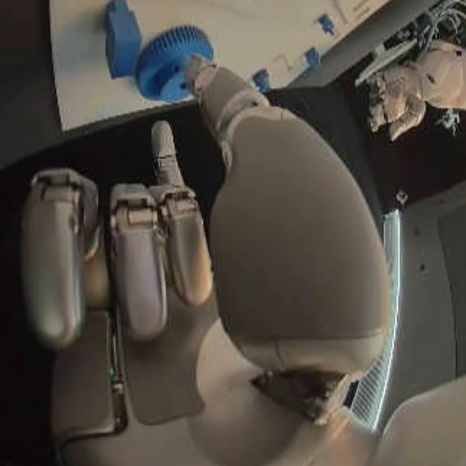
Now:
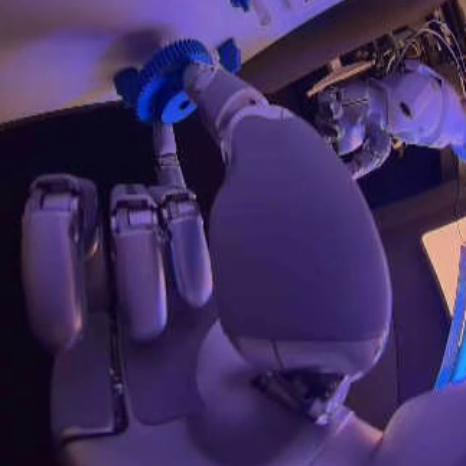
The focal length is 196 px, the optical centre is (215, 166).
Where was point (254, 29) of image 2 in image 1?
[326, 39]
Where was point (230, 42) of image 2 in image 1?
[313, 50]
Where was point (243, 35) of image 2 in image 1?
[320, 44]
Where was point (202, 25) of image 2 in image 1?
[303, 42]
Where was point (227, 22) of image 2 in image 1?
[314, 38]
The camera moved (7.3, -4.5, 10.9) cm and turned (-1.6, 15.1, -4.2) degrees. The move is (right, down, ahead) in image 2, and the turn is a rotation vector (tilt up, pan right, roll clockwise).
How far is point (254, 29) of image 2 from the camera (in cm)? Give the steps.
Same point in image 1: (326, 39)
Lens distortion: too large to triangulate
Depth ≈ 17.2 cm
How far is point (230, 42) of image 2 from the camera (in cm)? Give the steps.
Same point in image 1: (313, 50)
Lens distortion: too large to triangulate
Depth ≈ 17.1 cm
